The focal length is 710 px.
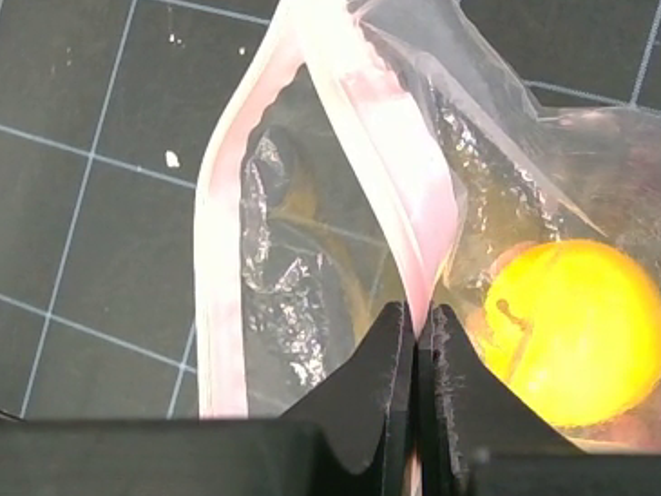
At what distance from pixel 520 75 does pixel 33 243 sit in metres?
0.33

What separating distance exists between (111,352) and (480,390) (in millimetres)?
411

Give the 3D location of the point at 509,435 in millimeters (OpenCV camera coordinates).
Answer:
(21, 22, 80)

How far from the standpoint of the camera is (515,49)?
0.38 metres

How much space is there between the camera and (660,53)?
35.1cm

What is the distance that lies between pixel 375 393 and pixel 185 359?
14.63 inches

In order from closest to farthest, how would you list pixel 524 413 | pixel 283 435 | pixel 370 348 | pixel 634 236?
1. pixel 283 435
2. pixel 524 413
3. pixel 370 348
4. pixel 634 236

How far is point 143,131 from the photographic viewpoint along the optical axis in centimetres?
46.6

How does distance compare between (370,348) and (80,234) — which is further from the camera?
(80,234)

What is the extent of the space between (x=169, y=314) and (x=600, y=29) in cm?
30.4

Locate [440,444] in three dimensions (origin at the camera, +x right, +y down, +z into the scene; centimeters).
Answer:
(1.2, 2.2, 7.9)

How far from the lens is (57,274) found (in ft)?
1.60

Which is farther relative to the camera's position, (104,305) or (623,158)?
(104,305)

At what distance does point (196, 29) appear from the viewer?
0.45 metres

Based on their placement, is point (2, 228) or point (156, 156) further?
point (2, 228)

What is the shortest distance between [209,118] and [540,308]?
0.26 metres

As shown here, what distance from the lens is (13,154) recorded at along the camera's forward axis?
50.4 centimetres

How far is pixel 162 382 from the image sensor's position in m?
0.46

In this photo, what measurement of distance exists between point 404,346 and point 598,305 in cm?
17.2

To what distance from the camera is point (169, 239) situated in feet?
1.50

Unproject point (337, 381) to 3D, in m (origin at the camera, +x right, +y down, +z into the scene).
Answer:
(0.001, 0.019, 0.101)

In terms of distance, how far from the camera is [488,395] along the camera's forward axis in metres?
0.09

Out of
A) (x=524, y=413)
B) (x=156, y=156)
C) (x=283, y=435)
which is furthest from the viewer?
(x=156, y=156)
